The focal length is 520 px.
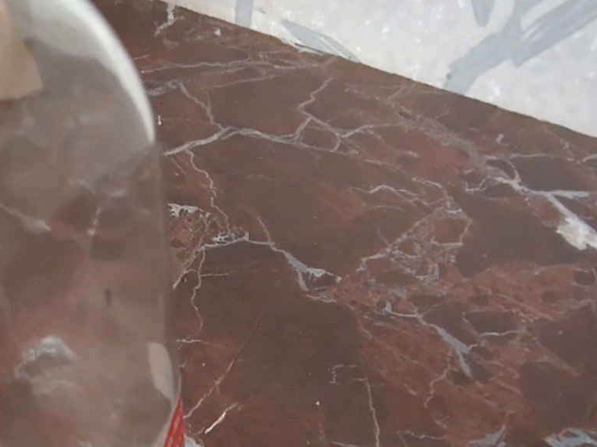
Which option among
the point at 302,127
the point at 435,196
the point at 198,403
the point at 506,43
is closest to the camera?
the point at 198,403

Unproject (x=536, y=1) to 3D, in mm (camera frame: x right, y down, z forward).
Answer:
(155, -138, 426)

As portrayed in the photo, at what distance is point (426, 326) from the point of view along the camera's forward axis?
0.946 feet

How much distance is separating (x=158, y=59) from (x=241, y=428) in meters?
0.333

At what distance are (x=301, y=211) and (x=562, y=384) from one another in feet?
0.527

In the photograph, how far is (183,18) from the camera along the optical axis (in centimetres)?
51.7

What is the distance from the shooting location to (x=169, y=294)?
0.281m

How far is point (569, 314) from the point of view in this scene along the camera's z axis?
1.005 ft

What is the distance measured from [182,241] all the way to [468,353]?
0.164 meters

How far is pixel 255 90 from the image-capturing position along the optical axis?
43.8 cm

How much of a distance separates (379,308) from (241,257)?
8.1cm

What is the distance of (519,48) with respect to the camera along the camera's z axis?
0.444 m

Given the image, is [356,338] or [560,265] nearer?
[356,338]

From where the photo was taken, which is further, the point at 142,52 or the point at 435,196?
the point at 142,52

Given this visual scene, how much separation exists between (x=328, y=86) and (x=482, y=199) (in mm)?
151

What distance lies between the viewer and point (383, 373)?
0.865ft

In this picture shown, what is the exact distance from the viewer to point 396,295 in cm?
30.1

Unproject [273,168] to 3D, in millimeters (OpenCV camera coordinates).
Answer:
(-20, -34, 370)

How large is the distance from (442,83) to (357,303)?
0.819 feet

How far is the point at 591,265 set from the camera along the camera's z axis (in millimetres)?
335

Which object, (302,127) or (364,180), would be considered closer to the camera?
(364,180)

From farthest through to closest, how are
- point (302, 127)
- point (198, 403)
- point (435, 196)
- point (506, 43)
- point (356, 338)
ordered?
point (506, 43) > point (302, 127) > point (435, 196) > point (356, 338) > point (198, 403)

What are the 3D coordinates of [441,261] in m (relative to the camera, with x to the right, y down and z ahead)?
(0.077, 0.022, 0.324)
